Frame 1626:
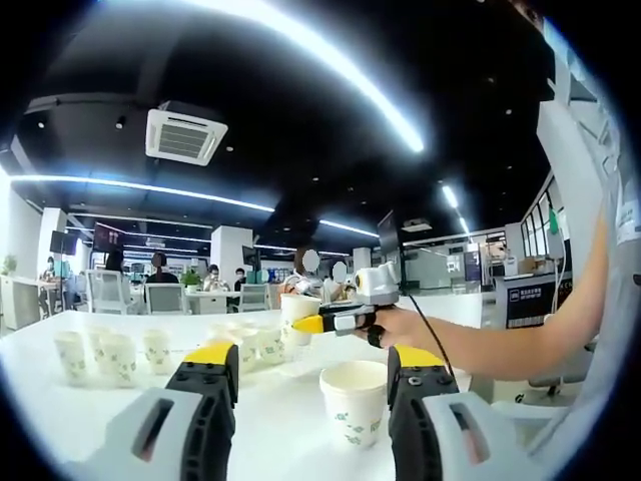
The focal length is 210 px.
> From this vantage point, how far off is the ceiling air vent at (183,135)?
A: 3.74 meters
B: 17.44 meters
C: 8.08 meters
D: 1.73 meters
D
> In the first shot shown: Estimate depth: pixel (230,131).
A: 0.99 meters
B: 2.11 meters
B
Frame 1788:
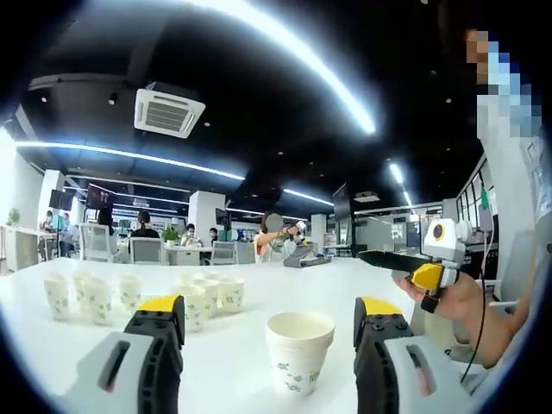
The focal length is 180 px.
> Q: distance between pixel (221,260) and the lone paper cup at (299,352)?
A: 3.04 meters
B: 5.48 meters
A
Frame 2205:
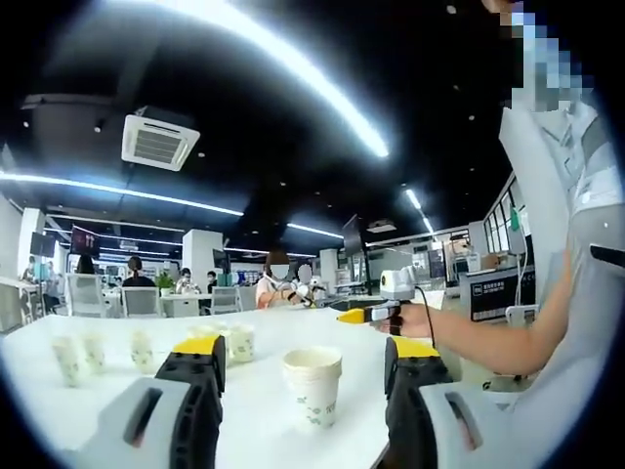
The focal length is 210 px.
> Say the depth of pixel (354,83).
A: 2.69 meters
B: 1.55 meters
B
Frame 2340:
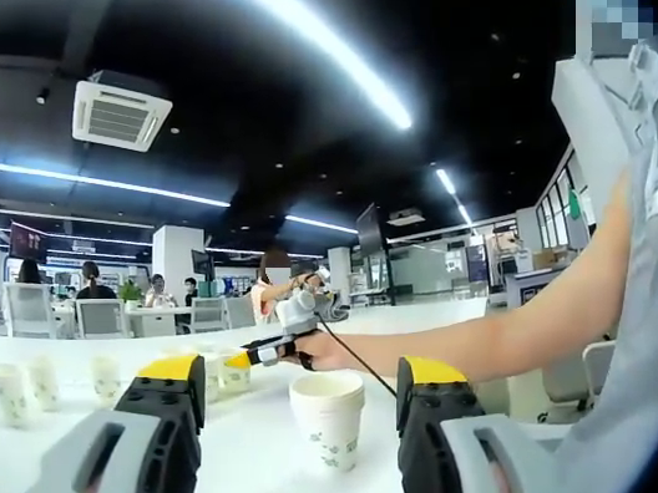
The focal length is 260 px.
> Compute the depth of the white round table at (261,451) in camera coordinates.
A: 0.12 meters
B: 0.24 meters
B
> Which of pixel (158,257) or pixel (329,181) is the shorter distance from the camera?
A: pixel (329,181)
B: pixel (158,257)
A
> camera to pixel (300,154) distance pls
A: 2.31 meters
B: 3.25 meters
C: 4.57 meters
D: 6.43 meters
B
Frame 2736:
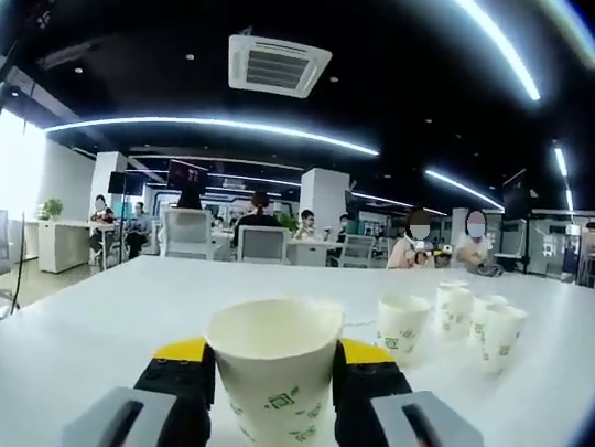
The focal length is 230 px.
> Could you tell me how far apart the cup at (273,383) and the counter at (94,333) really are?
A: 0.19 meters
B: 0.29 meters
B
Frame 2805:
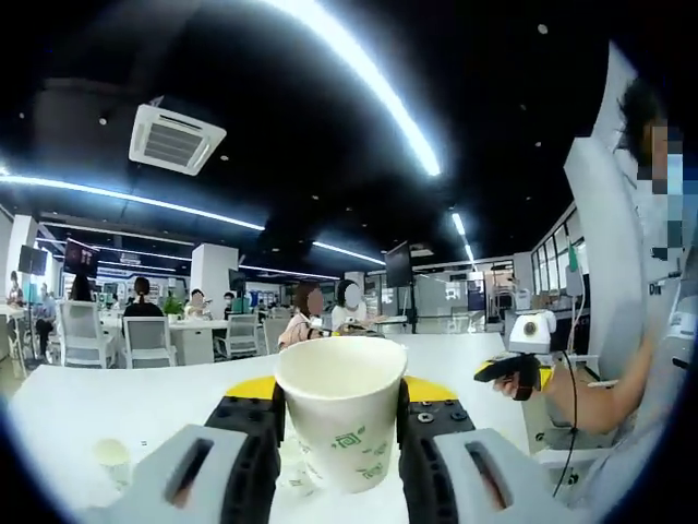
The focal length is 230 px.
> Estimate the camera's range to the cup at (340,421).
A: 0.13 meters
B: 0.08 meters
B
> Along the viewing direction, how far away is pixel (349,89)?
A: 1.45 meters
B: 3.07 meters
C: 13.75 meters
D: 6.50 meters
A
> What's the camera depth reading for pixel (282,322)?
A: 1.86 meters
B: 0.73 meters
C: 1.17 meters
A
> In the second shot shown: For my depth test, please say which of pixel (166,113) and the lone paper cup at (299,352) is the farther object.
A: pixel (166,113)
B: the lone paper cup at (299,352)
A
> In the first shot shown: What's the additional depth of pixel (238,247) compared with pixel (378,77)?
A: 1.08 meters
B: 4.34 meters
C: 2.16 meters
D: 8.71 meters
B
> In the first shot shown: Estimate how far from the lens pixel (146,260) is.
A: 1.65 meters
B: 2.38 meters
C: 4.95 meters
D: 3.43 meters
C
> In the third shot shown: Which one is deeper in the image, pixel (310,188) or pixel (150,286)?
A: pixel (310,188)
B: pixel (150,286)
A
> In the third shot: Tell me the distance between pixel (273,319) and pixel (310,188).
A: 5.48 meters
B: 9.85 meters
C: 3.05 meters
C
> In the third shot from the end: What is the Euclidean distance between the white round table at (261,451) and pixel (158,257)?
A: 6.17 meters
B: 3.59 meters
A
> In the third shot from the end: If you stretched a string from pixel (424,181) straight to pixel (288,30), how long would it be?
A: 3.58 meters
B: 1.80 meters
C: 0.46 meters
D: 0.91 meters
A
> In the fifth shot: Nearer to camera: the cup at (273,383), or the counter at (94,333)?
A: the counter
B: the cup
B
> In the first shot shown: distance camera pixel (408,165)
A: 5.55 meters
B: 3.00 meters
B
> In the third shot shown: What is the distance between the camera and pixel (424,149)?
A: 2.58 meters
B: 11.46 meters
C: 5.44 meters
A
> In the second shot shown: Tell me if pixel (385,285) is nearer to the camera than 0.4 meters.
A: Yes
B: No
B
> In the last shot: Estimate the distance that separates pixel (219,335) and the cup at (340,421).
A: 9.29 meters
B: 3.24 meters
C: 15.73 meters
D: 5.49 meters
B
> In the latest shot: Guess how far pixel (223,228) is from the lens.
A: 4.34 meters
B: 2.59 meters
A
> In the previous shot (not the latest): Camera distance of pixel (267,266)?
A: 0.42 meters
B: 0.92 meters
B
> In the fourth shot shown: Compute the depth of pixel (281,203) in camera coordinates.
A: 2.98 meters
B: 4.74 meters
B
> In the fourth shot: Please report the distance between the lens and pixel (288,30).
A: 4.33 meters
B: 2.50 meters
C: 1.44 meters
C
